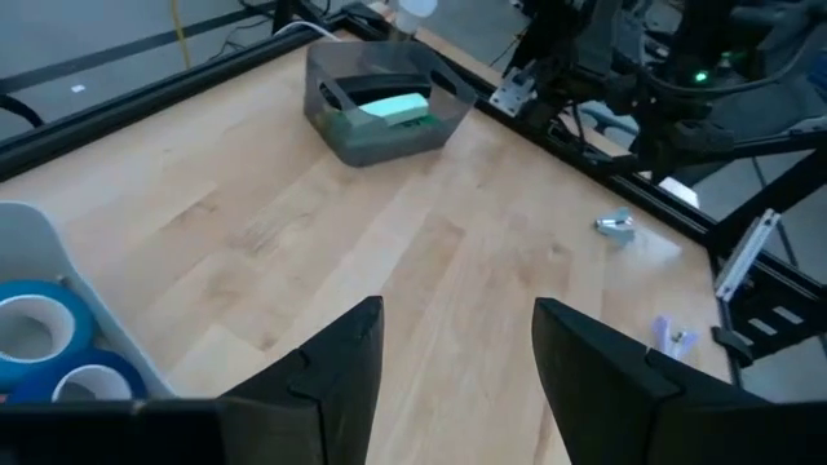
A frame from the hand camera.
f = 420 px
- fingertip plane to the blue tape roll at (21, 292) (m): 0.127
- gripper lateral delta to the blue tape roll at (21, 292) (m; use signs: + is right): -0.251
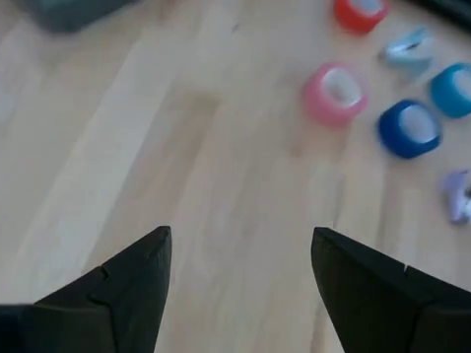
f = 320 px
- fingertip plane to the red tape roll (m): 0.315
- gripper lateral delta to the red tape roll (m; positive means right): 0.165
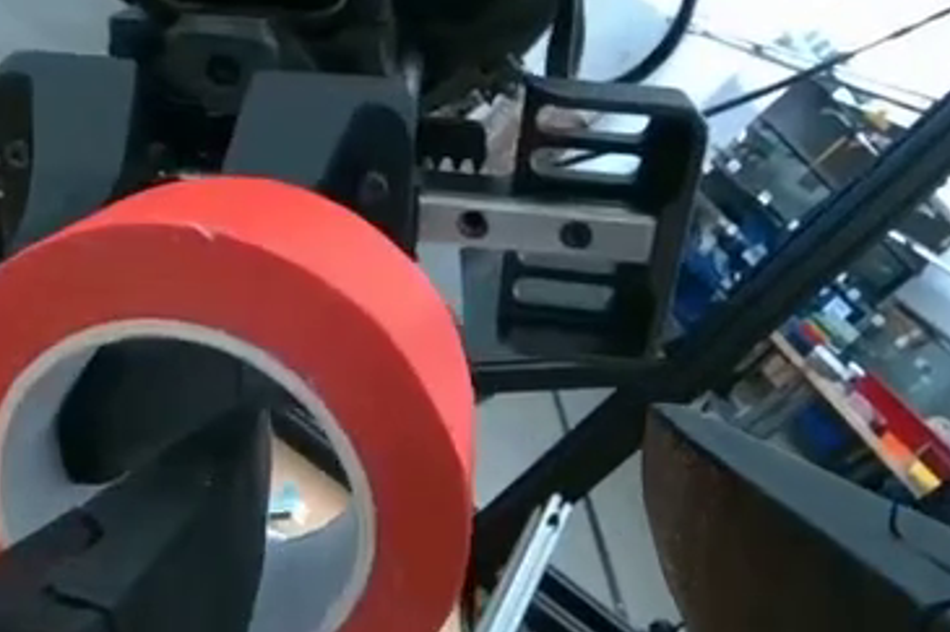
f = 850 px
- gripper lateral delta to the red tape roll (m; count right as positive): -0.023
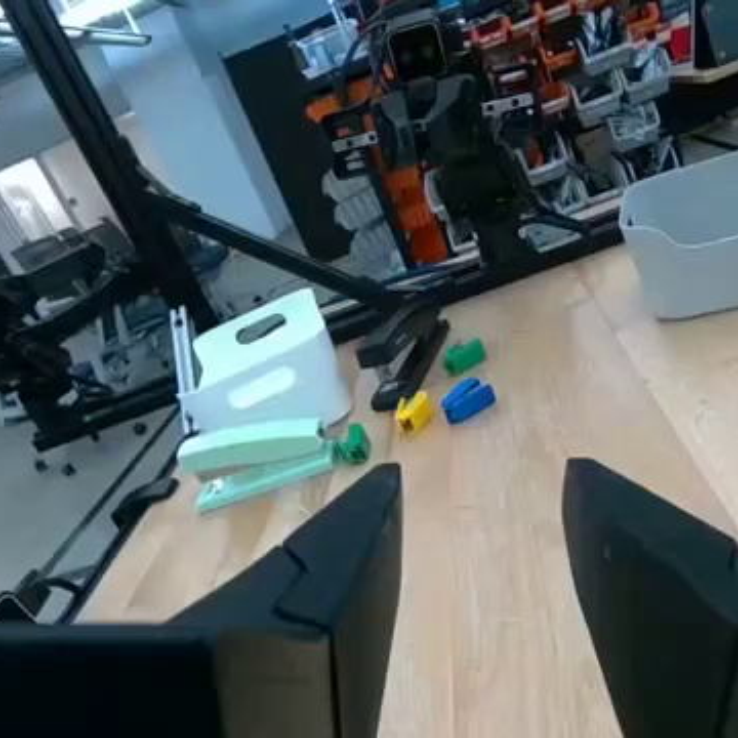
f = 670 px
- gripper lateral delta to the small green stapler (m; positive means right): -0.129
